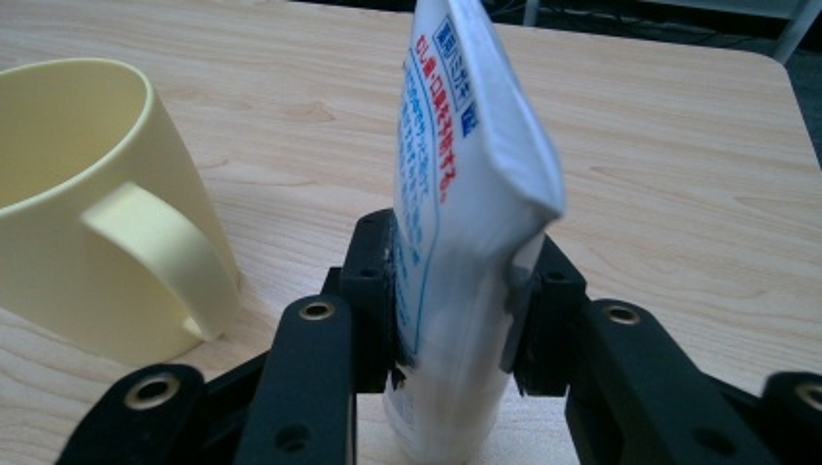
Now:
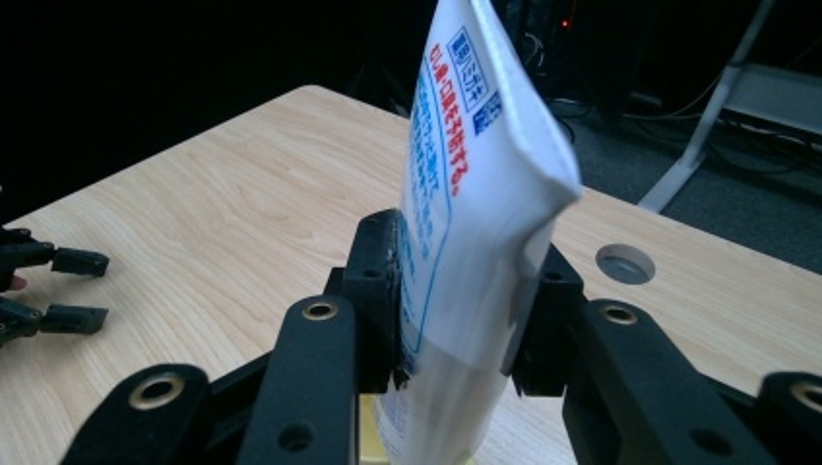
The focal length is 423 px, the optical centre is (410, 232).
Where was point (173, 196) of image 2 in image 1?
out of view
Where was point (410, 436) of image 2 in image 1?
moved
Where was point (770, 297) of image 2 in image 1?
[576, 62]
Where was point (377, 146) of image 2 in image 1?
[140, 19]
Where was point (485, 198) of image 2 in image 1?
moved
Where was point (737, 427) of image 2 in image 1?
on the gripper
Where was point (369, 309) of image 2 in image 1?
on the gripper
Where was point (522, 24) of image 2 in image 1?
out of view
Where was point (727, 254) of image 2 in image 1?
[534, 38]
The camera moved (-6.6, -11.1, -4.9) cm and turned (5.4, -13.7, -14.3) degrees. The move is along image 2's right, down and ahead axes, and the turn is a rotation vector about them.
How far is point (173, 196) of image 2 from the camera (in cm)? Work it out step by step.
Match in image 1: out of view, so can't triangulate
Estimated depth ≈ 48.8 cm
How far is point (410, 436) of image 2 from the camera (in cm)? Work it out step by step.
Match in image 1: it moved, so can't triangulate
Estimated depth ≈ 9.3 cm
